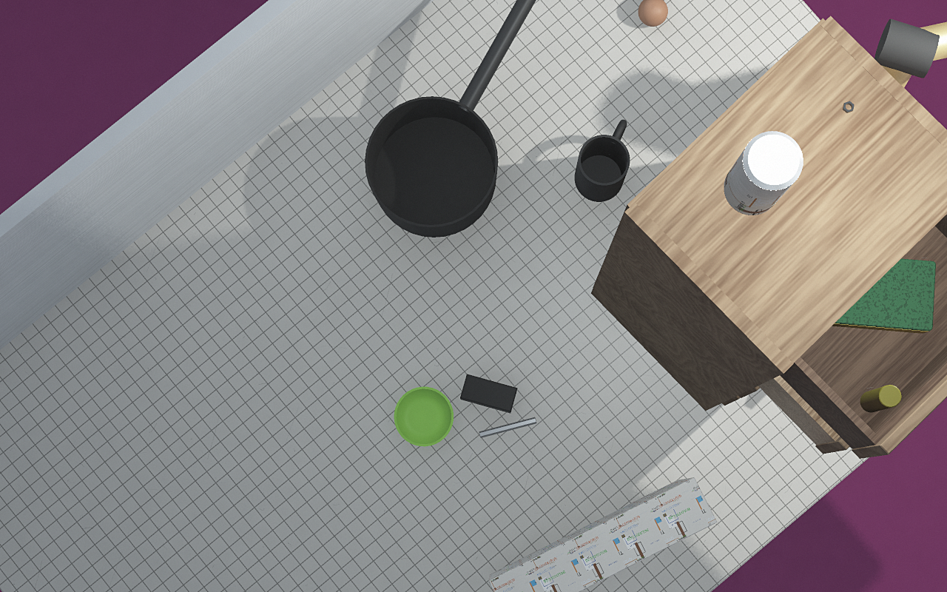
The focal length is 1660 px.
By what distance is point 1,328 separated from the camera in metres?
2.111

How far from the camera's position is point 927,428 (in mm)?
3096

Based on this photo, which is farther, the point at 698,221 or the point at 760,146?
the point at 698,221

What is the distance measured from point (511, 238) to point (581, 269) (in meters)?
0.101

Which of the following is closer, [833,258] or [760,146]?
[760,146]

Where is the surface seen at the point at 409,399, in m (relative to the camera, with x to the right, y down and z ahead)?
(-0.083, 0.135, 2.162)

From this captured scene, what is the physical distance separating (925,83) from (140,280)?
1.680 meters

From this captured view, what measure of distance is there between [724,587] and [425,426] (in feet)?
3.640

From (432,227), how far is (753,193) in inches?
27.09

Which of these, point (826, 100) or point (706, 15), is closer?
point (826, 100)

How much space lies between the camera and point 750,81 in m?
2.216

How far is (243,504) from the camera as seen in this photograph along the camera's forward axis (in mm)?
2156

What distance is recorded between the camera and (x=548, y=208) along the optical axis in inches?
86.58

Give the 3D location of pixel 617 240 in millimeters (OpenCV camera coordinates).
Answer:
(150, -58, 1735)

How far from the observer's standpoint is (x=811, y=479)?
2.148 metres

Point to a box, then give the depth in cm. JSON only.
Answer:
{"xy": [610, 542], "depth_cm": 195.0}

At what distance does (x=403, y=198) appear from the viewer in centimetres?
220.0

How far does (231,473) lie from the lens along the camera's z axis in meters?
2.162
